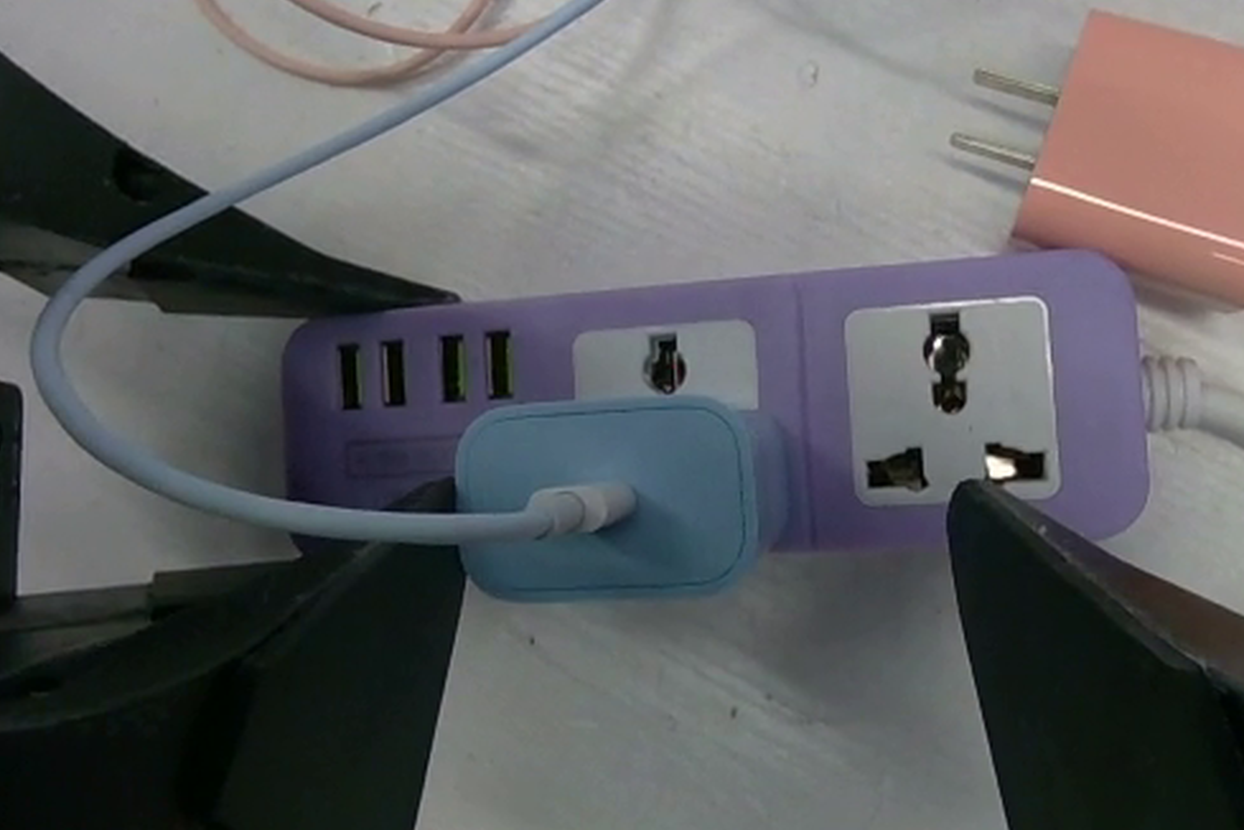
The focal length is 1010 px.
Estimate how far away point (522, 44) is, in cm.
21.4
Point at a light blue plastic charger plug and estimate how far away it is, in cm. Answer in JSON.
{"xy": [700, 459], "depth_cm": 13.0}
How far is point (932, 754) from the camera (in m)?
0.197
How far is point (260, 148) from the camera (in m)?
0.230
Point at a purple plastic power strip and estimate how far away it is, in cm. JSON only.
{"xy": [372, 426], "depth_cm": 18.9}
